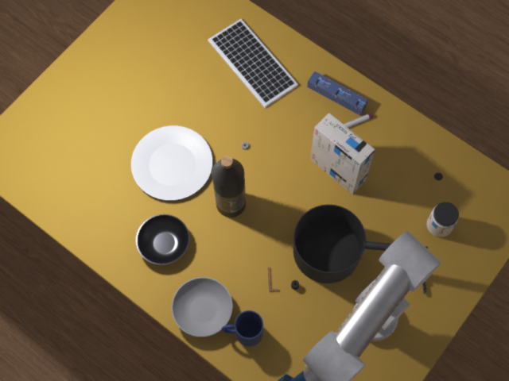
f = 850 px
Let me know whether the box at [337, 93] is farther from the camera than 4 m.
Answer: no
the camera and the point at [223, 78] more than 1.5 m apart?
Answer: yes
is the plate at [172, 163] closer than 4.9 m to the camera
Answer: yes
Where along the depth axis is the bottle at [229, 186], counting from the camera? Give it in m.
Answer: 2.26
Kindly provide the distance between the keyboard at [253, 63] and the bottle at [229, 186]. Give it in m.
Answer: 0.56
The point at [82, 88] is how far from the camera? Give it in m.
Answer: 2.64
